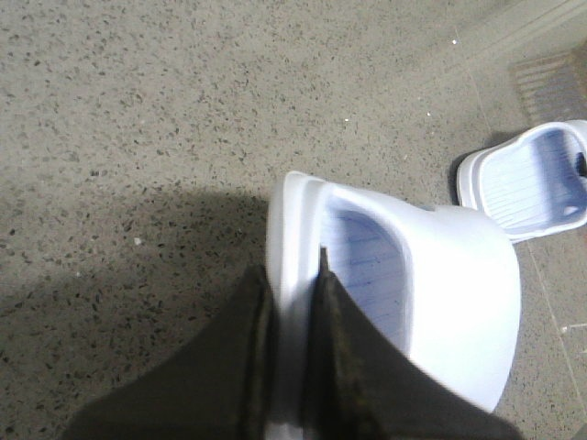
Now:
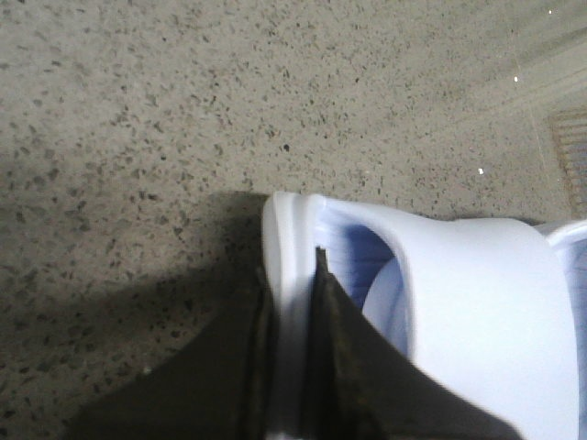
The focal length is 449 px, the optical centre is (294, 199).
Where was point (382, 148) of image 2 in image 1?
[355, 103]
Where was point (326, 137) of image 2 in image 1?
[316, 98]
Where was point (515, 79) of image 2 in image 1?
[454, 42]
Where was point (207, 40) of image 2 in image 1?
[237, 44]
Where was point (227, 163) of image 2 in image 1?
[261, 119]
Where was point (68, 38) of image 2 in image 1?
[167, 54]
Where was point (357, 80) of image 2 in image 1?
[332, 58]
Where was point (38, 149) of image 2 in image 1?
[167, 118]
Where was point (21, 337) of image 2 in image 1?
[180, 212]
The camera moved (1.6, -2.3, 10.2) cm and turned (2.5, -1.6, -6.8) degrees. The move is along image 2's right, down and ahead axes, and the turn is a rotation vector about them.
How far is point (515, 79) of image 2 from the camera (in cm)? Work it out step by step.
Match in image 1: (454, 42)
Lens distortion: small
Without the rotation = (454, 42) rotated by (-2.5, 1.6, 6.8) degrees = (482, 83)
Parallax in x = 482 - 515 = -33 px
Pixels from centre = 482 - 294 = 188 px
Depth = (focal length · move right - pixels from centre · move ahead) / parallax = (449 · 1.6 - 188 · 10.2) / (-33) = (718.4 - 1917.6) / (-33) = -1199.2 / (-33) = 36.3 cm
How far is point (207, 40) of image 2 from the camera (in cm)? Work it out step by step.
Match in image 1: (237, 44)
Lens distortion: small
Without the rotation = (237, 44) rotated by (-2.5, 1.6, 6.8) degrees = (268, 61)
Parallax in x = 268 - 207 = 61 px
Pixels from centre = 268 - 294 = -26 px
Depth = (focal length · move right - pixels from centre · move ahead) / parallax = (449 · 1.6 - (-26) · 10.2) / 61 = (718.4 - (-265.2)) / 61 = 983.6 / 61 = 16.1 cm
